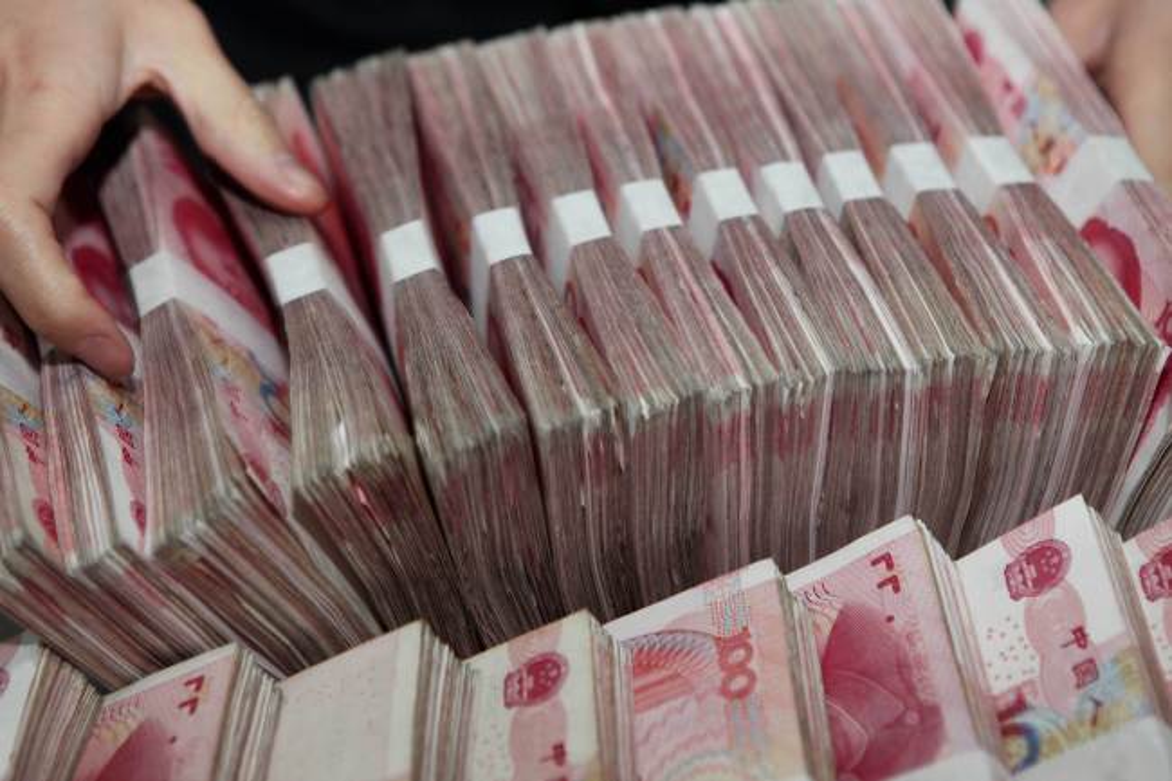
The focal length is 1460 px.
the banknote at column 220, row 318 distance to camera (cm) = 40.8
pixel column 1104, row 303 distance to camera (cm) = 38.1
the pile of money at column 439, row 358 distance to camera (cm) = 37.6
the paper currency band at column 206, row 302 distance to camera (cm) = 40.6
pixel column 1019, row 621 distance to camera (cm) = 36.4
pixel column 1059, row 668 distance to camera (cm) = 35.4
